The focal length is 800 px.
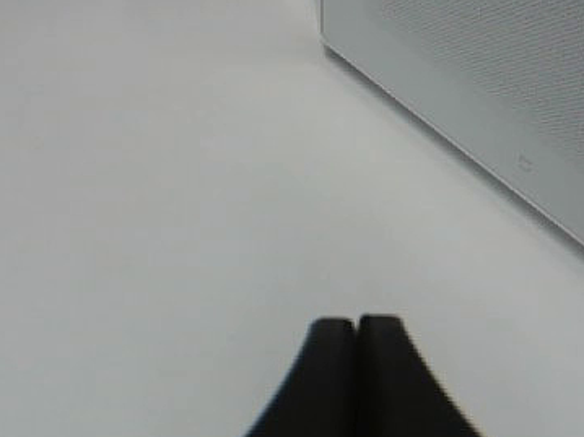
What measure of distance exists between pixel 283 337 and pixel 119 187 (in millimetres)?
140

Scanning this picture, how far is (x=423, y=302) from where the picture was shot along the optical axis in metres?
0.421

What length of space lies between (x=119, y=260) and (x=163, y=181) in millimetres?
59

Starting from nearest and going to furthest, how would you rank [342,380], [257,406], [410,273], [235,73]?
[342,380] → [257,406] → [410,273] → [235,73]

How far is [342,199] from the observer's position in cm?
46.6

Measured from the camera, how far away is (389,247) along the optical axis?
0.443m

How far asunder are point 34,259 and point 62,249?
1.5 centimetres

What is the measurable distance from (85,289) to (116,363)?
49 mm

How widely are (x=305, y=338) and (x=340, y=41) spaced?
8.28 inches

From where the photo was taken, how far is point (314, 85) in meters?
0.525

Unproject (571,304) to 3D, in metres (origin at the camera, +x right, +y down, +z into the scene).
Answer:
(0.147, 0.045, 0.417)

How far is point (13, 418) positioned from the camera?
0.393 m

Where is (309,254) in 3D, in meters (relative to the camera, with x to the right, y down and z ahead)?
(0.010, 0.020, 0.443)

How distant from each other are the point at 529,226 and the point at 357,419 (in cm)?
37.4

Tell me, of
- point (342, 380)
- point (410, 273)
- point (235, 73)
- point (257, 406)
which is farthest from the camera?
point (235, 73)

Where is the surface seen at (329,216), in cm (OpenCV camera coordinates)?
(2.1, -0.1, 45.8)

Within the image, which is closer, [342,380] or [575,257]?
[342,380]

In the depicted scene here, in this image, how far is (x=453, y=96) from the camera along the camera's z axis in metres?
0.451

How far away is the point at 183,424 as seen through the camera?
38.7cm

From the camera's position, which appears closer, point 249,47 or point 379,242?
point 379,242

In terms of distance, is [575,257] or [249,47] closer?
[575,257]

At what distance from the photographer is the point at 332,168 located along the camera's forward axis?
1.576 feet

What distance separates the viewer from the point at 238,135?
19.68 inches
